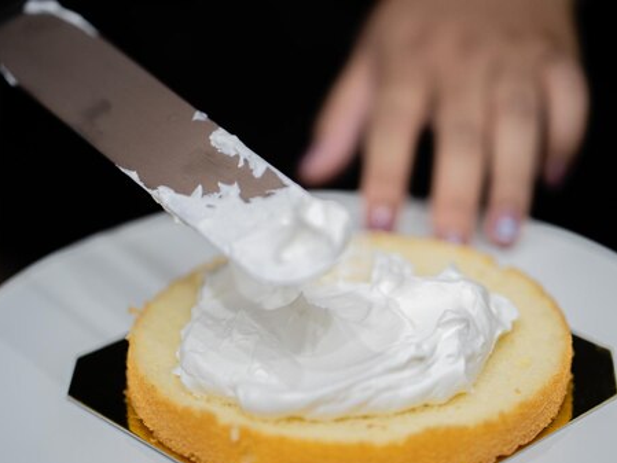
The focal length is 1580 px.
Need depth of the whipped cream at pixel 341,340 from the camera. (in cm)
56.9cm
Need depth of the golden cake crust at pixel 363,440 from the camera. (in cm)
54.4cm
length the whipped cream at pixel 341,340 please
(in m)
0.121m
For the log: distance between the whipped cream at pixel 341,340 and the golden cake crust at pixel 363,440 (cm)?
4.3cm
